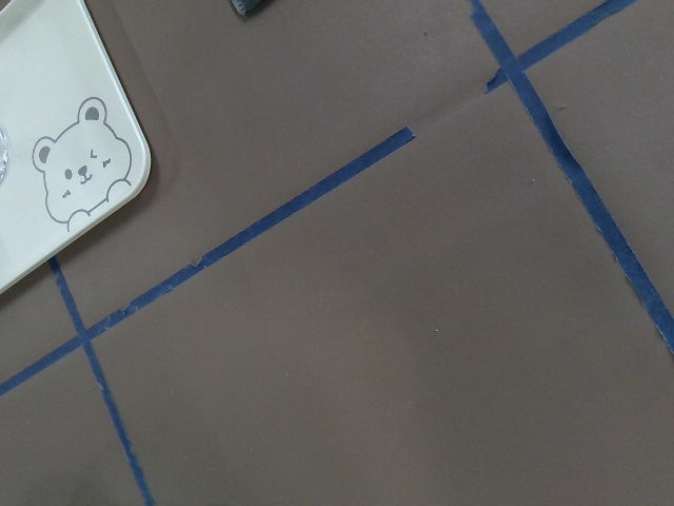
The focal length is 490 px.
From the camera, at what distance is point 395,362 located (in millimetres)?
330

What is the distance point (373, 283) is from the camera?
336 millimetres

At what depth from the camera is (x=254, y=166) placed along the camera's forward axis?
0.37 metres

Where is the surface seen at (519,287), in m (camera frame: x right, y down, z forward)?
(0.113, 0.022, 0.304)

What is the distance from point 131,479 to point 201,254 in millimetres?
198

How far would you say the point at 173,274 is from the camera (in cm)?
39.0

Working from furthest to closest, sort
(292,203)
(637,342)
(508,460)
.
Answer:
1. (292,203)
2. (508,460)
3. (637,342)

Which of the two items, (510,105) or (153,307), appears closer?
(510,105)

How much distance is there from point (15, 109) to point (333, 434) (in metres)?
0.41

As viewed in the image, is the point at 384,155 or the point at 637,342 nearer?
the point at 637,342

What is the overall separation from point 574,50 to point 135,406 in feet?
1.35

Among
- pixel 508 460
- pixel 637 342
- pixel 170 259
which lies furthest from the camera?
pixel 170 259

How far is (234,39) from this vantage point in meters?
0.37

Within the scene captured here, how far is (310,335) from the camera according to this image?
1.152ft

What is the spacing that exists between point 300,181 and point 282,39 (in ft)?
0.35

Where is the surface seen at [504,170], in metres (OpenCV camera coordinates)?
(0.105, -0.051, 0.307)

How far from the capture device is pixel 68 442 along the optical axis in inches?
16.75

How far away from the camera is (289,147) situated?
35.7 centimetres

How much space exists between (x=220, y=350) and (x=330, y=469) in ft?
0.39

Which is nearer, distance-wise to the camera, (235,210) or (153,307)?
(235,210)

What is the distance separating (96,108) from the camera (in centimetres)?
41.5

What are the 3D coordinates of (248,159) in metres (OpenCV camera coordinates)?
(-0.068, -0.069, 0.368)

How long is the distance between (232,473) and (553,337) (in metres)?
0.25
